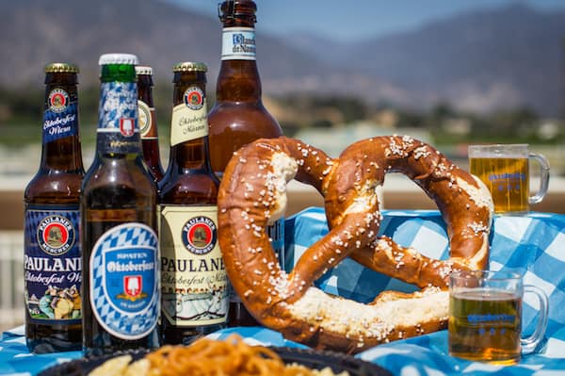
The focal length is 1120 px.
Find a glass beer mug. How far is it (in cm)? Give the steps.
Pixel: (492, 317)
Opposite edges: (450, 277), (528, 352)
Size in pixels = sqrt((528 - 450)**2 + (352 - 277)**2) = 108 px
Actual size ~ 8.6 cm
Distance = focal length * actual size / size in pixels = 1120 * 8.6 / 108 = 89.2 cm
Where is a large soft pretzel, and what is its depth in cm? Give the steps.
Pixel: (346, 238)
Opposite edges: (219, 235), (487, 242)
Size in pixels = sqrt((487 - 219)**2 + (242 - 235)**2) = 268 px
Actual size ~ 22.6 cm
Distance = focal length * actual size / size in pixels = 1120 * 22.6 / 268 = 94.4 cm
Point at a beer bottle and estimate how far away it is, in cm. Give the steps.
Pixel: (120, 223)
Opposite edges: (117, 54), (120, 348)
Size in pixels = sqrt((120 - 117)**2 + (348 - 54)**2) = 294 px
Actual size ~ 23.1 cm
Distance = focal length * actual size / size in pixels = 1120 * 23.1 / 294 = 88.0 cm
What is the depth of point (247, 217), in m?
0.913
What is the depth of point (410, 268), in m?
0.976
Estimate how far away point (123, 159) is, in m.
0.882
